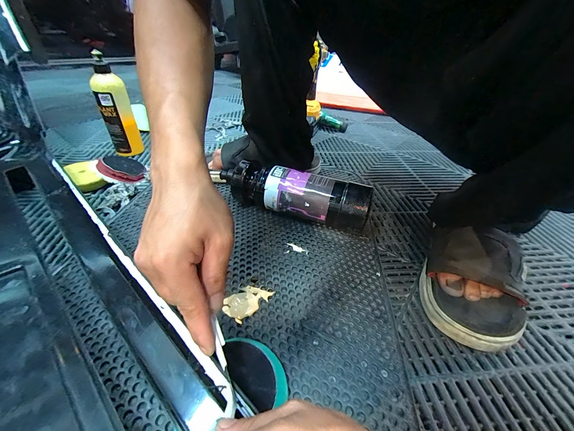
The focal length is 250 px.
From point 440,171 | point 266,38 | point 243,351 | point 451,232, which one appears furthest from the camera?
point 440,171

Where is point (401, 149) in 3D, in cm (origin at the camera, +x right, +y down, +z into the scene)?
(33.4, -19.2, 71.8)

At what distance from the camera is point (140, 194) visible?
18.73 inches

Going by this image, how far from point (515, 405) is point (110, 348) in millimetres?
416

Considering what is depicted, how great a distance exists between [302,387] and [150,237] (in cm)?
20.1

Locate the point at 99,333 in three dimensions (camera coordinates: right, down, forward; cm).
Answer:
(-20.8, 13.0, 27.2)

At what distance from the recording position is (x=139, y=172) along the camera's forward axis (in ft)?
1.71

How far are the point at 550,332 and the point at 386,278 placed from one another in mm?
200

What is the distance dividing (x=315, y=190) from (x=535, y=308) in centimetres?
34.4

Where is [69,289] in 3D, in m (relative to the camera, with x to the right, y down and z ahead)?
(-0.273, 0.092, 0.308)

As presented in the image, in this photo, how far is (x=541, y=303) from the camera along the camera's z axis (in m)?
0.34

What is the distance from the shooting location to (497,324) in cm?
28.1

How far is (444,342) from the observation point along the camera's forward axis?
11.41 inches

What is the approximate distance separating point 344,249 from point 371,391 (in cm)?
19.0

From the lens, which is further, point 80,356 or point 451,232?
point 451,232

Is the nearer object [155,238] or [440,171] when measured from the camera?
[155,238]

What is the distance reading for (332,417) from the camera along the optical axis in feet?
0.49

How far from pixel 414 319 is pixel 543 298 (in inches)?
8.12

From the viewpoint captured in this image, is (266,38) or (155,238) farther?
(266,38)

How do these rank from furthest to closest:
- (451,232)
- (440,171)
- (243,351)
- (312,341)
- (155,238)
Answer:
(440,171), (451,232), (312,341), (243,351), (155,238)

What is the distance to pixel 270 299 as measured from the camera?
31.7 cm

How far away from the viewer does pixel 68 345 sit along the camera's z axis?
257 millimetres

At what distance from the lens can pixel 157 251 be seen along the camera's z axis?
187 mm
